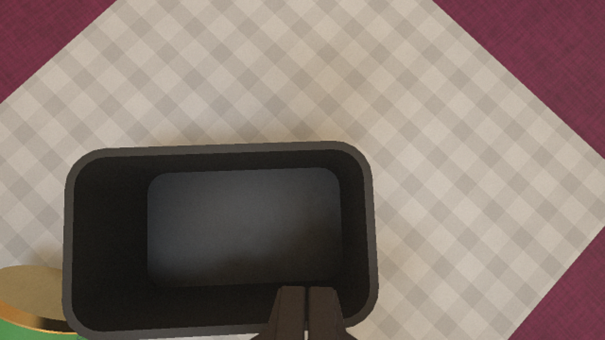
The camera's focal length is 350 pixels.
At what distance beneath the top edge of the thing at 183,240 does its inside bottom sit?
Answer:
3.3 inches
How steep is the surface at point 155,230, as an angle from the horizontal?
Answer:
0°
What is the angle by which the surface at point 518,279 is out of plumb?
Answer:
90°
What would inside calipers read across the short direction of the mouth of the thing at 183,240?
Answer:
3.1 inches
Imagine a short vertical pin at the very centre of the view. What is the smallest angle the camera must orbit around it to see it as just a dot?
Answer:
6°
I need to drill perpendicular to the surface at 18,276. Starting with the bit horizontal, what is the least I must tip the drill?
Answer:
0°
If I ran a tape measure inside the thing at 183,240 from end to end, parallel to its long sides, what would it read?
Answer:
5.3 inches
